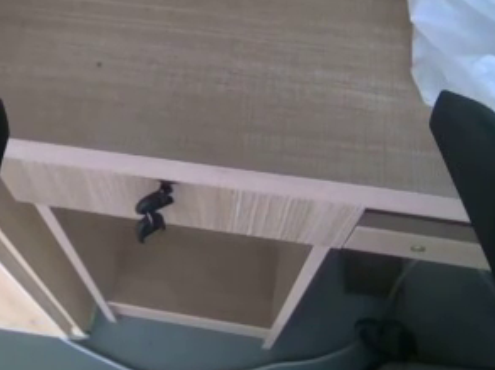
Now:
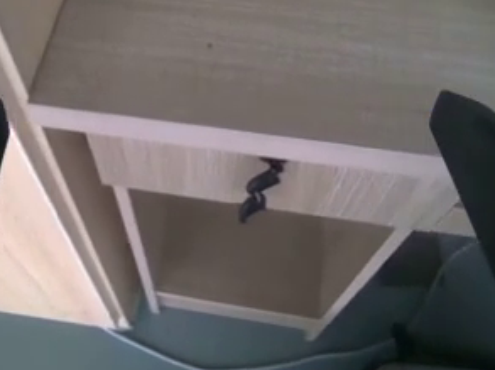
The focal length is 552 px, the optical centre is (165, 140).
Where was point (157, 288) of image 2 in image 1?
[108, 298]
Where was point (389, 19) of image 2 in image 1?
[285, 35]
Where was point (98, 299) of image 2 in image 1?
[41, 310]
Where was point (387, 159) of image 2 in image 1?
[268, 181]
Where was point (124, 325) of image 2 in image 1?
[79, 334]
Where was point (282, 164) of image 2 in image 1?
[172, 186]
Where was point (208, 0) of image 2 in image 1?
[104, 17]
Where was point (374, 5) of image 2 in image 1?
[271, 21]
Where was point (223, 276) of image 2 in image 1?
[176, 285]
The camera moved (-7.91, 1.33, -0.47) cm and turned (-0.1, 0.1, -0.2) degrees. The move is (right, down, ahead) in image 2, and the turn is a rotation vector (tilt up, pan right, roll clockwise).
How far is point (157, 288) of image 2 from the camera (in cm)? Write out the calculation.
In image 1: (108, 298)
Lens distortion: small
With the camera's turn undone = (108, 298) rotated by (0.1, -0.1, 0.2) degrees = (107, 297)
Parallax in x = 107 - 157 = -50 px
Pixels from centre = 107 - 165 = -58 px
Depth = (focal length * move right - pixels from centre * move ahead) / parallax = (552 * (-7.91) - (-58) * (-0.47)) / (-50) = (-4366.32 - 27.26) / (-50) = -4393.58 / (-50) = 87.9 cm
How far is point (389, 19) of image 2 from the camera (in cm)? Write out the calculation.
In image 1: (285, 35)
Lens distortion: small
With the camera's turn undone = (285, 35) rotated by (0.1, -0.1, 0.2) degrees = (284, 34)
Parallax in x = 284 - 389 = -105 px
Pixels from centre = 284 - 165 = 119 px
Depth = (focal length * move right - pixels from centre * move ahead) / parallax = (552 * (-7.91) - 119 * (-0.47)) / (-105) = (-4366.32 - (-55.93)) / (-105) = -4310.39 / (-105) = 41.1 cm
